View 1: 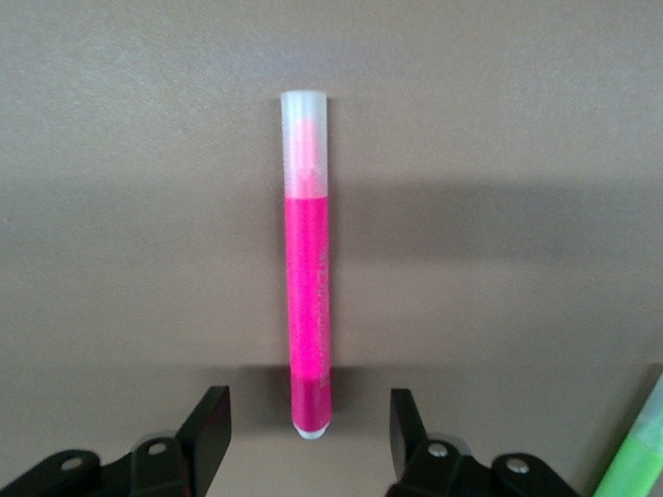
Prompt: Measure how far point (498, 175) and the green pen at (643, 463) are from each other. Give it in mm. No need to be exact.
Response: 138

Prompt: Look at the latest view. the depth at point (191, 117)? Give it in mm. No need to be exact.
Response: 154

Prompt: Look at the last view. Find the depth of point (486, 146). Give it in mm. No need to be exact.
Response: 154

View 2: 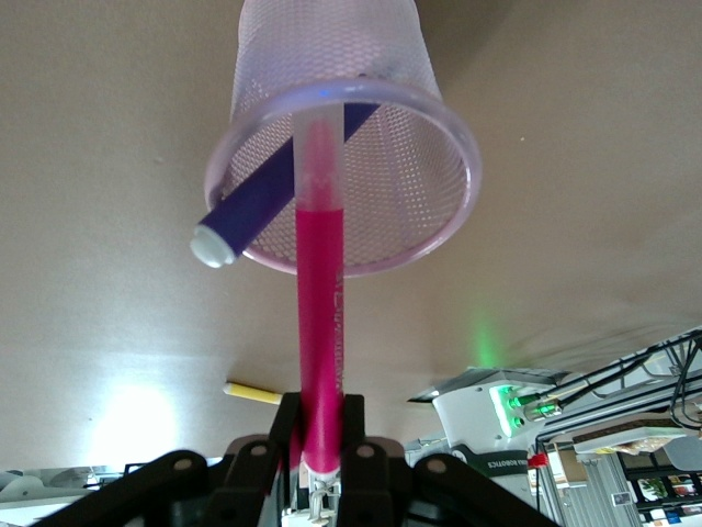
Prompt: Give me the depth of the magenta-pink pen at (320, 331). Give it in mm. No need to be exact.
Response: 119

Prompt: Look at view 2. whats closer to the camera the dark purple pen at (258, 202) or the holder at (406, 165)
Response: dark purple pen

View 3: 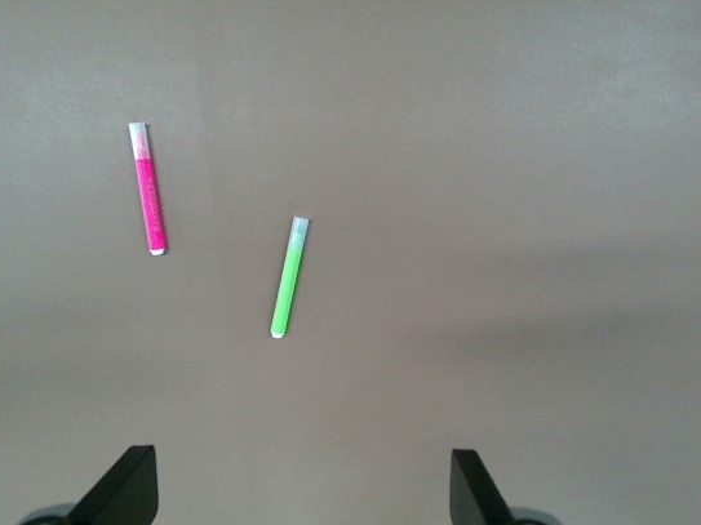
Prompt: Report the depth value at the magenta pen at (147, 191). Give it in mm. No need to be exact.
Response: 504

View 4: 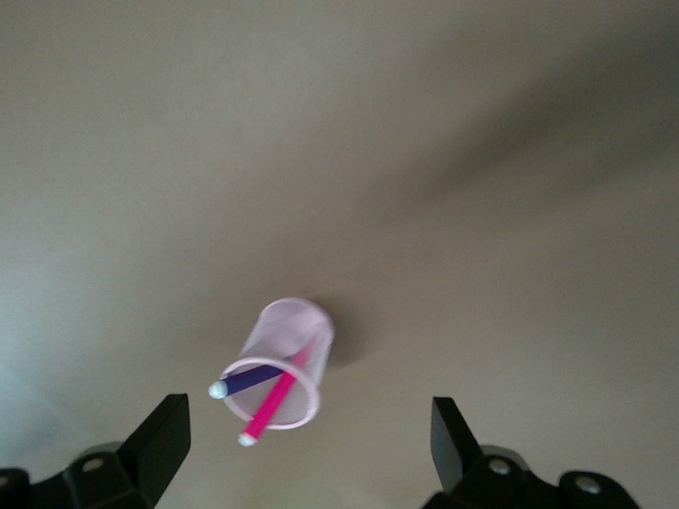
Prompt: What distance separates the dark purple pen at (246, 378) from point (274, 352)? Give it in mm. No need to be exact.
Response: 35

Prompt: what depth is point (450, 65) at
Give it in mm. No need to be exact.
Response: 306

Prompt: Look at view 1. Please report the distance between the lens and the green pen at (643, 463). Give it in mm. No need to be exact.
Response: 173

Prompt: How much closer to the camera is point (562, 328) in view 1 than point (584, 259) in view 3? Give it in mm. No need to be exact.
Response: 367

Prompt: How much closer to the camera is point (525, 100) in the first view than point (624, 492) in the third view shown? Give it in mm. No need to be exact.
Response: 444

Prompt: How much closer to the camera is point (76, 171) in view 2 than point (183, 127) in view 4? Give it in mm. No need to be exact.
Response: 123

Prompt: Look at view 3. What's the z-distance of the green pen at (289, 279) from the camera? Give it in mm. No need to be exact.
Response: 526

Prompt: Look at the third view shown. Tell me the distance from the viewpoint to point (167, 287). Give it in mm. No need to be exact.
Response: 534

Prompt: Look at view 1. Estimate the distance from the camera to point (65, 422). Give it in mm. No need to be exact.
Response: 184

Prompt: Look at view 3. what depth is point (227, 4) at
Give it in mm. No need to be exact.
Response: 481

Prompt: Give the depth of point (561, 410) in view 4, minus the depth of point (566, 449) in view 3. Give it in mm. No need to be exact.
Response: -130

